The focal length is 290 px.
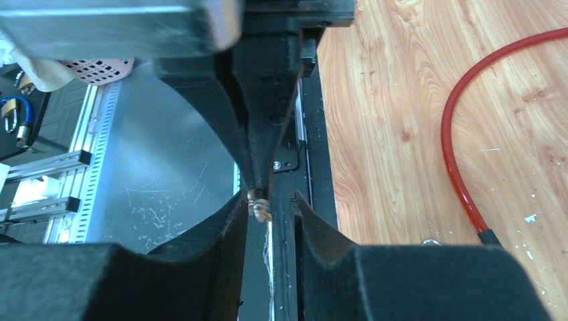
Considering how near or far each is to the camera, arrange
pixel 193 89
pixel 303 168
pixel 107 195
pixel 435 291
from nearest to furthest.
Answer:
1. pixel 435 291
2. pixel 193 89
3. pixel 303 168
4. pixel 107 195

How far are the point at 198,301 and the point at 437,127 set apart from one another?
1.421 feet

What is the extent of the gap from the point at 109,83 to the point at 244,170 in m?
0.75

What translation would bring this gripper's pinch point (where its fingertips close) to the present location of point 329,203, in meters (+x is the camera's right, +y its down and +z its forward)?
(0.078, 0.048, 0.283)

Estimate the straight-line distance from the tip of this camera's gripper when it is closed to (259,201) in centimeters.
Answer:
3.0

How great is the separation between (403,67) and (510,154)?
199 millimetres

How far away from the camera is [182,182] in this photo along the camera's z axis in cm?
53.6

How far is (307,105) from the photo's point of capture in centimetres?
51.4

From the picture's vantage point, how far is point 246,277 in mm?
425

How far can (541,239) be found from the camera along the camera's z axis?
1.062 ft

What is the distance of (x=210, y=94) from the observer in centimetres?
11.1

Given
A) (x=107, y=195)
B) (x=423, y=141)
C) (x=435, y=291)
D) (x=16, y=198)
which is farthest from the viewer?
(x=16, y=198)

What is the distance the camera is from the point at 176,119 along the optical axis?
0.61 m

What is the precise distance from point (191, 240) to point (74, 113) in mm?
884

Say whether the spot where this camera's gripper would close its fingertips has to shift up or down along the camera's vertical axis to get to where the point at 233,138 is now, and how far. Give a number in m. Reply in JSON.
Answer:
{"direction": "up", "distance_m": 0.030}

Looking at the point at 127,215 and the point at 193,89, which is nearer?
the point at 193,89

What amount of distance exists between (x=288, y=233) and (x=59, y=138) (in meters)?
0.70

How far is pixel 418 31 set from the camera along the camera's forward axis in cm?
48.2

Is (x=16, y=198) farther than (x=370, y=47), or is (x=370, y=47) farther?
(x=16, y=198)

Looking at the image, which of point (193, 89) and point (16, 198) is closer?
point (193, 89)

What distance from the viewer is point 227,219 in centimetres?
10.0

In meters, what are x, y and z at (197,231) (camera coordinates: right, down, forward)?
(-0.026, 0.023, 0.091)

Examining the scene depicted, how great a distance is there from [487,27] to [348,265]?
554 millimetres

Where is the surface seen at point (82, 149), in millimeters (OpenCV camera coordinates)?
(-479, -23, 687)

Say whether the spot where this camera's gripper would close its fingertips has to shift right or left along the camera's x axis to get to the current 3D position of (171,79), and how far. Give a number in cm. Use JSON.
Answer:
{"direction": "left", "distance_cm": 3.2}

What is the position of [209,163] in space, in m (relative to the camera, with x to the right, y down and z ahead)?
(-0.131, 0.009, 0.530)

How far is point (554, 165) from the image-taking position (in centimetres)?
34.5
